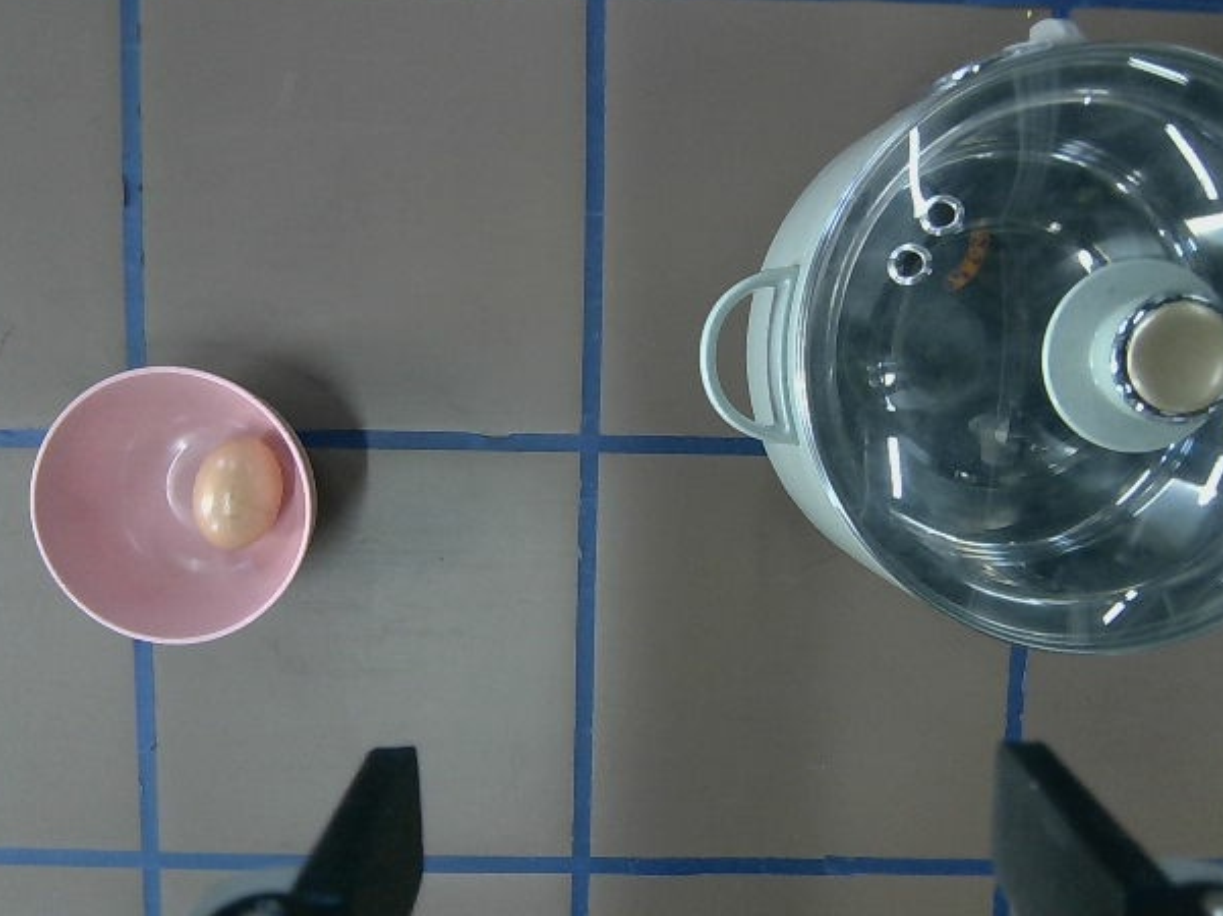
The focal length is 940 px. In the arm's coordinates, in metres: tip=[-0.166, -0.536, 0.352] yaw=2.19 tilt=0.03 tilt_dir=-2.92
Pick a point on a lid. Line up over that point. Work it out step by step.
Lid: pixel (989, 408)
Spot straight below the gripper: (644, 486)
Offset right in the image ≈ 0.168 m
Offset up in the image ≈ 0.042 m
Image right, in the arm's axes = (cos(yaw), sin(yaw)) = (cos(2.19), sin(2.19)) = (-0.580, 0.814)
Image up, in the arm's axes = (-sin(yaw), cos(yaw)) = (-0.814, -0.580)
Move = offset right × image right + offset up × image up = 0.168 × (-0.580, 0.814) + 0.042 × (-0.814, -0.580) = (-0.132, 0.112) m
Target = tip + move = (-0.166, -0.536) + (-0.132, 0.112) = (-0.298, -0.424) m
Length of the move = √((-0.132)² + 0.112²) = 0.173 m
Lined up before the move (within 0.02 m)? 0.173 ≥ 0.02, so no
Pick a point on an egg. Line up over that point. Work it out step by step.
Egg: pixel (239, 493)
Spot straight below the gripper: (644, 486)
Offset right in the image ≈ -0.204 m
Offset up in the image ≈ 0.004 m
Image right, in the arm's axes = (cos(yaw), sin(yaw)) = (cos(2.19), sin(2.19)) = (-0.580, 0.814)
Image up, in the arm's axes = (-sin(yaw), cos(yaw)) = (-0.814, -0.580)
Move = offset right × image right + offset up × image up = -0.204 × (-0.580, 0.814) + 0.004 × (-0.814, -0.580) = (0.115, -0.168) m
Target = tip + move = (-0.166, -0.536) + (0.115, -0.168) = (-0.051, -0.704) m
Length of the move = √(0.115² + (-0.168)²) = 0.204 m
Lined up before the move (within 0.02 m)? 0.204 ≥ 0.02, so no
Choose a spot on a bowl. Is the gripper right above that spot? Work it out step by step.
Bowl: pixel (117, 560)
Spot straight below the gripper: (644, 486)
Offset right in the image ≈ -0.269 m
Offset up in the image ≈ -0.031 m
Image right, in the arm's axes = (cos(yaw), sin(yaw)) = (cos(2.19), sin(2.19)) = (-0.580, 0.814)
Image up, in the arm's axes = (-sin(yaw), cos(yaw)) = (-0.814, -0.580)
Move = offset right × image right + offset up × image up = -0.269 × (-0.580, 0.814) + (-0.031) × (-0.814, -0.580) = (0.181, -0.201) m
Target = tip + move = (-0.166, -0.536) + (0.181, -0.201) = (0.015, -0.737) m
Length of the move = √(0.181² + (-0.201)²) = 0.270 m
Lined up (within 0.02 m)? 0.270 ≥ 0.02, so no
